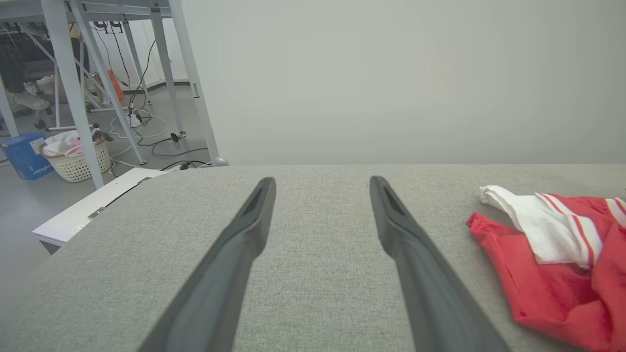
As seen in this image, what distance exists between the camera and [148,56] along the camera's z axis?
2.395 metres

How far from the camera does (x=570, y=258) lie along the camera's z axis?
201 mm

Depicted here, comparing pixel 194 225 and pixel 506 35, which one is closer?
pixel 194 225

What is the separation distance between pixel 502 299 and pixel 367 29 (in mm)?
502

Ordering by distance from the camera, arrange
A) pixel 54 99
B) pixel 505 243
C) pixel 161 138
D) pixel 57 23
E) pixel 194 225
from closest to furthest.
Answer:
pixel 505 243 → pixel 194 225 → pixel 57 23 → pixel 161 138 → pixel 54 99

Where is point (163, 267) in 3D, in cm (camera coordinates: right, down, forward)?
(-15.3, 10.3, 24.1)

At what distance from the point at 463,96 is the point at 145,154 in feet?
4.849

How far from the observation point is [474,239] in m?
0.249

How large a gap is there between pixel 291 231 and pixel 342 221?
0.199 ft

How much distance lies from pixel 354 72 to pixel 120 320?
1.825ft

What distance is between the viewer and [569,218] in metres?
0.225

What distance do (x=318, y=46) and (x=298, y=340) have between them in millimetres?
525

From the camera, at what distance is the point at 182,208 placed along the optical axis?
1.064 feet

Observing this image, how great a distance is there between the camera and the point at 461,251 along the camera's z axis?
23.8 centimetres

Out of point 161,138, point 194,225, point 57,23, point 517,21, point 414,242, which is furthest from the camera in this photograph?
point 161,138

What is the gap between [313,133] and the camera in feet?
2.065

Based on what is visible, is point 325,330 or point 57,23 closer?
point 325,330

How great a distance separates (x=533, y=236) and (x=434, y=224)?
0.089 metres

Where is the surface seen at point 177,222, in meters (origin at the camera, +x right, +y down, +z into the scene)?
(-0.170, 0.069, 0.299)

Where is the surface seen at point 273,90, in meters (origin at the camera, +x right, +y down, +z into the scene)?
(-0.093, -0.190, 0.580)

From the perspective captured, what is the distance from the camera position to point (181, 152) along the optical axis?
4.290 feet

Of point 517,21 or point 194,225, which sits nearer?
point 194,225

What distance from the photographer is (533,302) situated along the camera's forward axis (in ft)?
0.573
